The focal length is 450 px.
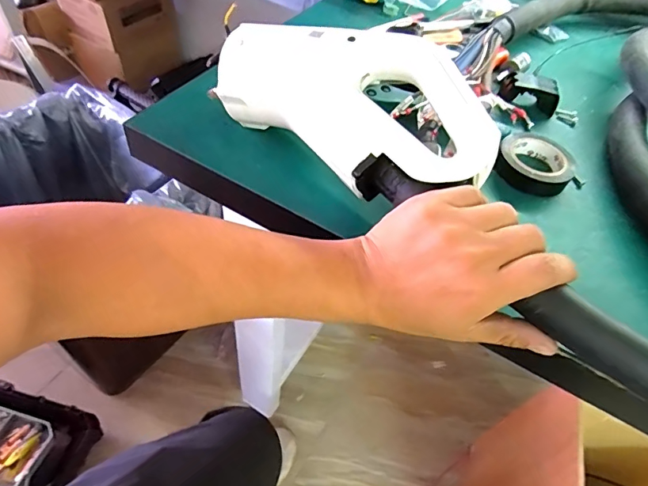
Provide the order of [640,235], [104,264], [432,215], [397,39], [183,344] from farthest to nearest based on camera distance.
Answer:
[183,344] > [640,235] > [397,39] > [432,215] > [104,264]

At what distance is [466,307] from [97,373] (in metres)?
1.00

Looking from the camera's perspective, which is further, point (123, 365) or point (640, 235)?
point (123, 365)

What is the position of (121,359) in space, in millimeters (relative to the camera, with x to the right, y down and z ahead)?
(-467, 269, 1026)

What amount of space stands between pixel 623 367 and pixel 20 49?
4.347 ft

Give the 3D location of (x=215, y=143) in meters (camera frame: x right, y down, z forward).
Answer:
(-0.097, -0.089, 0.400)

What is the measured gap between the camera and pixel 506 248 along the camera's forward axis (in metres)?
0.26

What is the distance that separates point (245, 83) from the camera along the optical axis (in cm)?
35.6

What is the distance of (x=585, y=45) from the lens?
1.940ft

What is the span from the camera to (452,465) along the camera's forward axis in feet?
3.37

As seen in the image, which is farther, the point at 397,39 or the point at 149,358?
the point at 149,358

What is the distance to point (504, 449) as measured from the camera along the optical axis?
2.889 ft

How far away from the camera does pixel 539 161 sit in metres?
0.42

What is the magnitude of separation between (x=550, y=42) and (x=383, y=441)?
2.893ft

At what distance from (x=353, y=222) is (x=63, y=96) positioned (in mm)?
775

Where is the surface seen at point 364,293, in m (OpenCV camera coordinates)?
(0.026, 0.032, 0.286)

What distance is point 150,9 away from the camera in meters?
1.41

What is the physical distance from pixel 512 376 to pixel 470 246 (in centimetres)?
105.1

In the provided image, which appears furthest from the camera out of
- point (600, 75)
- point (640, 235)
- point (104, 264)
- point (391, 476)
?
point (391, 476)

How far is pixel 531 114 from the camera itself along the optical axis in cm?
49.2

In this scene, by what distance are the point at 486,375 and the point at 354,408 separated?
0.38 meters

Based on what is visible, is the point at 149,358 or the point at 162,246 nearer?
the point at 162,246

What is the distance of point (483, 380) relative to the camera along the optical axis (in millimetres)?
1193
